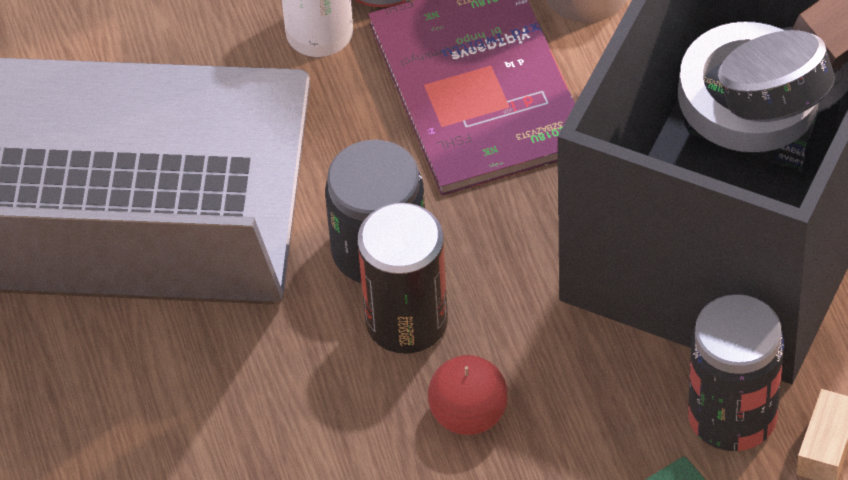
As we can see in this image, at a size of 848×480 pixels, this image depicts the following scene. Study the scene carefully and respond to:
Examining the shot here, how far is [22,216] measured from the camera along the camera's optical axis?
8.348ft

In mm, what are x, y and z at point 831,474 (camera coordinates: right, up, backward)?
(312, -180, -2613)

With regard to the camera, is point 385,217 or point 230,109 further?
point 230,109

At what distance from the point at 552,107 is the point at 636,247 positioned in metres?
0.24

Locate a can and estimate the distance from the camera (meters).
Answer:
[403, 278], 2.617 meters

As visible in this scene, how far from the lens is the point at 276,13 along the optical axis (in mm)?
2914

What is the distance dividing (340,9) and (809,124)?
17.01 inches

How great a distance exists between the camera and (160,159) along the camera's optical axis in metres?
2.81

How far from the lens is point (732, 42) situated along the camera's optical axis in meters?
2.67

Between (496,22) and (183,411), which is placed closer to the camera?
(183,411)

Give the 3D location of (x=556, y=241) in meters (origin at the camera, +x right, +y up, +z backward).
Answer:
(0.108, -0.001, -2.766)

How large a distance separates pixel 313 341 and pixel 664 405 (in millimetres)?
285

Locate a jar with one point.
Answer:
(735,372)

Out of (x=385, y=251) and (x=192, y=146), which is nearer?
(x=385, y=251)

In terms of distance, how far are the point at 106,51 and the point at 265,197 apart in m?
0.22

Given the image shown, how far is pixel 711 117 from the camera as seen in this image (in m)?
2.63

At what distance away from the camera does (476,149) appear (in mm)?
2806

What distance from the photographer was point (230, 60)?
9.471 feet

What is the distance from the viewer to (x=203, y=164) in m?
2.81
